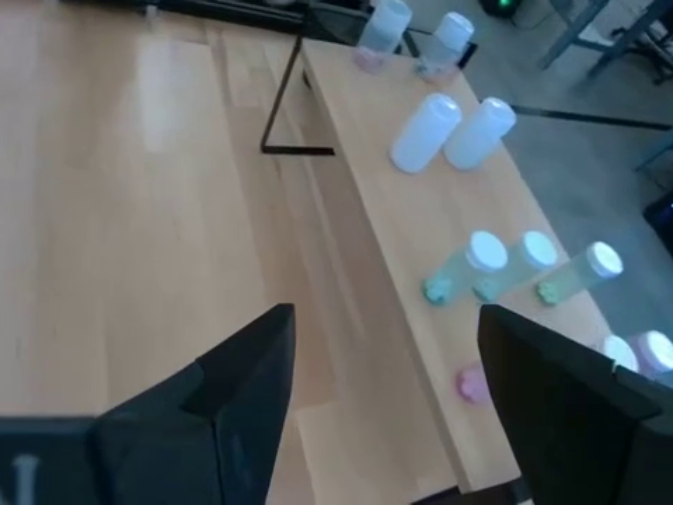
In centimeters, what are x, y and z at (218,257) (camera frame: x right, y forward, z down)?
(-11.5, 44.3, 0.5)

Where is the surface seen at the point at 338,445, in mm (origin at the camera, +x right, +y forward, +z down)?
(2, 393, 167)

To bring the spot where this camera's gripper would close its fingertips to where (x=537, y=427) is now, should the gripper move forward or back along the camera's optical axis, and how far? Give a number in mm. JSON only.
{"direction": "back", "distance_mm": 29}

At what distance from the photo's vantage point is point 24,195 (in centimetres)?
40.1

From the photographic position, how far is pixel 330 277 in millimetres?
482

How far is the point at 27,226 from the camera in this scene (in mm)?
388

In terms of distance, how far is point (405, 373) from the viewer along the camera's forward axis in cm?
45.6

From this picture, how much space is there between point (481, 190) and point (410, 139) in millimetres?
93

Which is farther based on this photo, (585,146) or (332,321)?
(585,146)

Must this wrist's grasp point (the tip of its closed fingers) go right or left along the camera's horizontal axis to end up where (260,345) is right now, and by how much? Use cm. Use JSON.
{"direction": "left", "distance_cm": 2.5}

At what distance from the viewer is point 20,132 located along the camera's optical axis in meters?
0.432

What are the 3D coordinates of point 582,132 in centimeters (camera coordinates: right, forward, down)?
(152.0, 276.2, -74.1)

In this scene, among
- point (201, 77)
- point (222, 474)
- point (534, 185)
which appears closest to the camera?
point (222, 474)

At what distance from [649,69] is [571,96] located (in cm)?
148.3

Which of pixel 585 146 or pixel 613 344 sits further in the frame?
pixel 585 146

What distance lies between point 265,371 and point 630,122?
3.819 meters

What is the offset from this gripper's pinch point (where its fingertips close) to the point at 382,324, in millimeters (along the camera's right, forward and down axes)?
(36, 366, 58)

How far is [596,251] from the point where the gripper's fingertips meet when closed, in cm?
27.9

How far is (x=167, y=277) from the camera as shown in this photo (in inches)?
16.29

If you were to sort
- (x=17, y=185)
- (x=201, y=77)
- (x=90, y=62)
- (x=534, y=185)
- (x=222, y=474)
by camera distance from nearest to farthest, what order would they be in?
(x=222, y=474) < (x=17, y=185) < (x=90, y=62) < (x=201, y=77) < (x=534, y=185)

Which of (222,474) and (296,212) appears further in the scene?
(296,212)

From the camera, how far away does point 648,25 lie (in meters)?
3.173

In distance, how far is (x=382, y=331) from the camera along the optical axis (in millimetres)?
471

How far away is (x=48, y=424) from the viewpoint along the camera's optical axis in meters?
0.036

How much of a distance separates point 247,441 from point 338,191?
19.31 inches

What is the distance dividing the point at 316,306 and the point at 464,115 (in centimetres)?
24.8

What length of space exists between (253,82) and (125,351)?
0.387m
